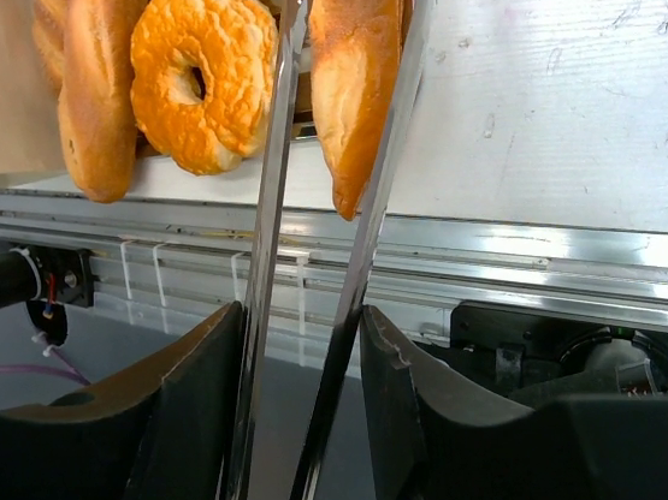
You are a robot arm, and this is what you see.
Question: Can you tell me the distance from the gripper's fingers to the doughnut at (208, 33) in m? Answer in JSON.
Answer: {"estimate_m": 0.259}

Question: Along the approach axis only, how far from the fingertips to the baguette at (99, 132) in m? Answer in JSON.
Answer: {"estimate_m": 0.247}

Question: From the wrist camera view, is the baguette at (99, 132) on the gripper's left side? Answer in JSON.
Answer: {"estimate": true}

